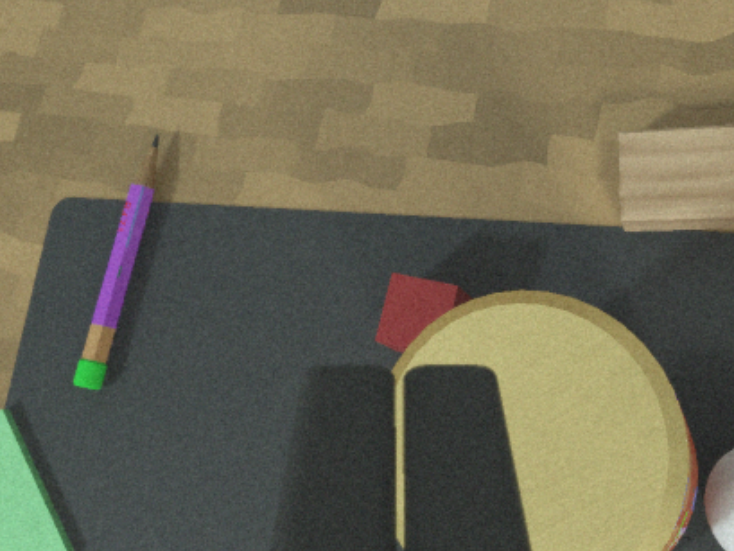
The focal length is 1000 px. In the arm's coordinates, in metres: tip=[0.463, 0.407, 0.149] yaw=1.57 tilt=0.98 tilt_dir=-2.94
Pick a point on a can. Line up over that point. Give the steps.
Can: pixel (575, 438)
Spot straight below the gripper: (570, 466)
Error right in the picture ≈ 0.002 m
Error up in the picture ≈ 0.006 m
Picture right, in the arm's axes = (cos(yaw), sin(yaw)) = (cos(1.57), sin(1.57)) = (0.001, 1.000)
Picture up, in the arm's axes = (-sin(yaw), cos(yaw)) = (-1.000, 0.001)
Move = error right · picture right + error up · picture up = 0.002 · (0.001, 1.000) + 0.006 · (-1.000, 0.001) = (-0.006, 0.002) m
Goal = tip + move = (0.463, 0.407) + (-0.006, 0.002) = (0.457, 0.409) m
Distance to move = √((-0.006)² + 0.002²) = 0.006 m
Lined up before the move (within 0.02 m)? 0.006 < 0.02, so yes
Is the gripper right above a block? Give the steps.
Block: pixel (415, 309)
Spot straight below the gripper: (570, 466)
Error right in the picture ≈ -0.060 m
Error up in the picture ≈ 0.055 m
Picture right, in the arm's axes = (cos(yaw), sin(yaw)) = (cos(1.57), sin(1.57)) = (0.001, 1.000)
Picture up, in the arm's axes = (-sin(yaw), cos(yaw)) = (-1.000, 0.001)
Move = error right · picture right + error up · picture up = -0.060 · (0.001, 1.000) + 0.055 · (-1.000, 0.001) = (-0.055, -0.060) m
Goal = tip + move = (0.463, 0.407) + (-0.055, -0.060) = (0.408, 0.347) m
Distance to move = √((-0.055)² + (-0.060)²) = 0.081 m
Lined up (within 0.02 m)? 0.081 ≥ 0.02, so no
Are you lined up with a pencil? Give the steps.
Pencil: pixel (117, 275)
Spot straight below the gripper: (570, 466)
Error right in the picture ≈ -0.186 m
Error up in the picture ≈ 0.078 m
Picture right, in the arm's axes = (cos(yaw), sin(yaw)) = (cos(1.57), sin(1.57)) = (0.001, 1.000)
Picture up, in the arm's axes = (-sin(yaw), cos(yaw)) = (-1.000, 0.001)
Move = error right · picture right + error up · picture up = -0.186 · (0.001, 1.000) + 0.078 · (-1.000, 0.001) = (-0.078, -0.186) m
Goal = tip + move = (0.463, 0.407) + (-0.078, -0.186) = (0.385, 0.221) m
Distance to move = √((-0.078)² + (-0.186)²) = 0.202 m
Lined up (within 0.02 m)? 0.202 ≥ 0.02, so no
